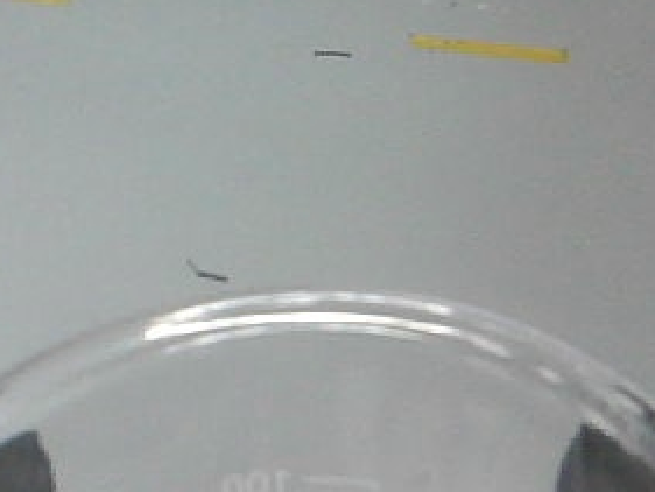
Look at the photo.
(1) Which would the camera see as farther away: the surface at column 185, row 24 or the surface at column 234, row 334?
Solution: the surface at column 185, row 24
(2) Which one is closer up, the surface at column 208, row 376 or the surface at column 194, row 173?
Solution: the surface at column 208, row 376
(3) camera to the surface at column 492, row 173 distance pls
Solution: approximately 1.82 m
(4) The surface at column 348, row 311 or the surface at column 159, row 290: which one is farther away from the camera?
Solution: the surface at column 159, row 290
